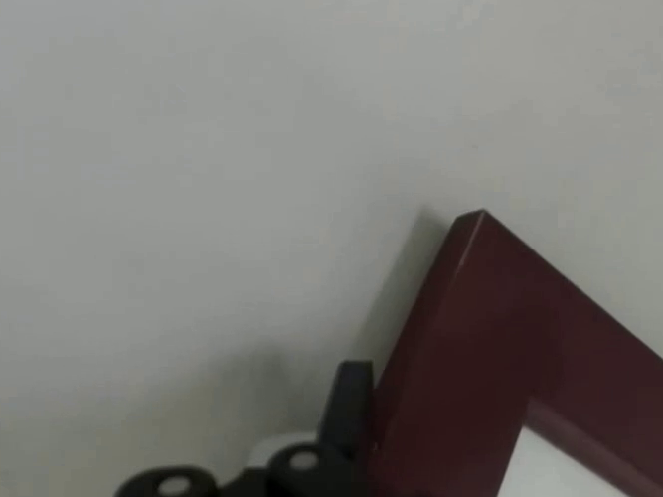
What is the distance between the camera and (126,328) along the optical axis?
6.28 inches

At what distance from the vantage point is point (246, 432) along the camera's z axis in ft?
0.548

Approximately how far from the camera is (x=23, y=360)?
15.0 centimetres

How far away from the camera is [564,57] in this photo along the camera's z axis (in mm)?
232

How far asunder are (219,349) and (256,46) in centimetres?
7.4

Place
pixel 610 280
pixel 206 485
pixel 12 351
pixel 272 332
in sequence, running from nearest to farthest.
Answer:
pixel 206 485
pixel 12 351
pixel 272 332
pixel 610 280

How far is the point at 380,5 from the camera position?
7.95 inches

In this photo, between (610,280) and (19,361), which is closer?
(19,361)

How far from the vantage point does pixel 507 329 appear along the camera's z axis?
183 mm

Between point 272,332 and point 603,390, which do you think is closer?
point 272,332

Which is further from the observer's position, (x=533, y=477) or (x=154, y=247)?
(x=533, y=477)

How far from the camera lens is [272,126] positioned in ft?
0.597

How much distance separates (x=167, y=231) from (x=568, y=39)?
14.6 cm

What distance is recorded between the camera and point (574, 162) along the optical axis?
0.228 metres

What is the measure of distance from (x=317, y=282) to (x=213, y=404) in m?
0.038

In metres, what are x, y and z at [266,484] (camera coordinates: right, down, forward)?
(-0.010, 0.036, 0.113)

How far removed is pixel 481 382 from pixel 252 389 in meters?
0.055

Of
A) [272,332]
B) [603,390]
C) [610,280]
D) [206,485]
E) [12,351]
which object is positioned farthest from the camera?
[610,280]

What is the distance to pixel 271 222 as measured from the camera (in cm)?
17.8

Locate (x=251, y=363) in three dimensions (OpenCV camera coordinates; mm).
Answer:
(-18, 26, 170)

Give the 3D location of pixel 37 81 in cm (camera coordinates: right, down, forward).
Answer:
(-5.9, -3.4, 16.0)

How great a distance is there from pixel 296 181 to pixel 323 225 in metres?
0.012
